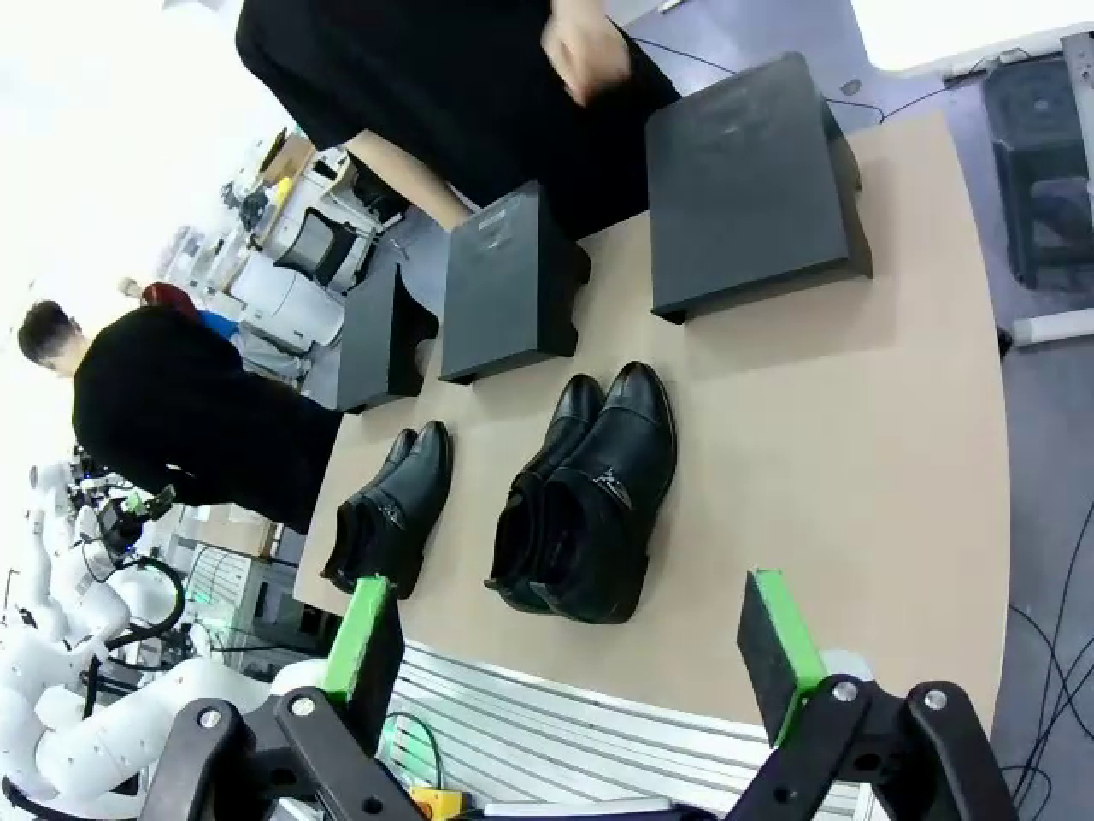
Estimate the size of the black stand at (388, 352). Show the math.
True size ≈ 24.9 cm
Edges: (383, 403), (397, 265)
Apparent size = √((397 - 383)² + (403 - 265)²) = 139 px
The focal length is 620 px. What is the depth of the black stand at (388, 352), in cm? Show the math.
Distance = focal length · true size / apparent size = 620 · 24.9 / 139 = 111.1 cm
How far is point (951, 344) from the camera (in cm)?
43.0
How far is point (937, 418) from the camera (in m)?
0.421
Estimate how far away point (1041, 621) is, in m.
0.896
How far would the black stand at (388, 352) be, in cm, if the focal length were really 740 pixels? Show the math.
Distance = focal length · true size / apparent size = 740 · 24.9 / 139 = 132.6 cm
